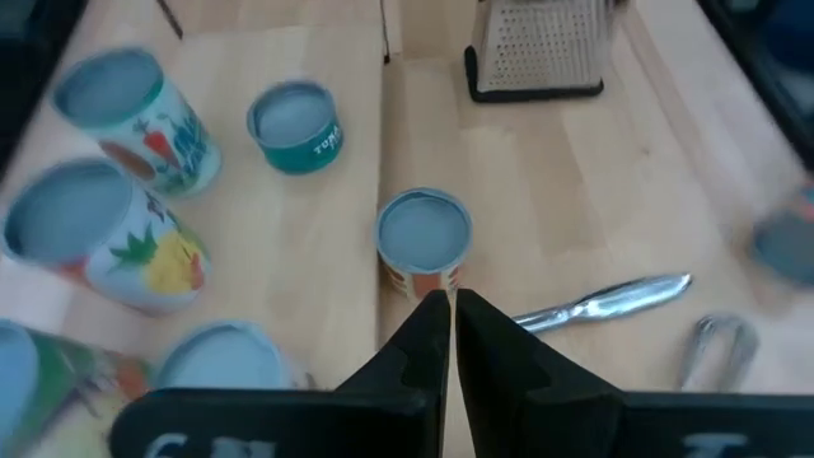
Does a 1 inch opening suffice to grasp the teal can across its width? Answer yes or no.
no
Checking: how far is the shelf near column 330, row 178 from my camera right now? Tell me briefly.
Maybe 12.1 inches.
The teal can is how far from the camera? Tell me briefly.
About 11.8 inches from the camera.
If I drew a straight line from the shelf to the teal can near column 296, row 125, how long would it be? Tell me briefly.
About 1.8 inches apart.
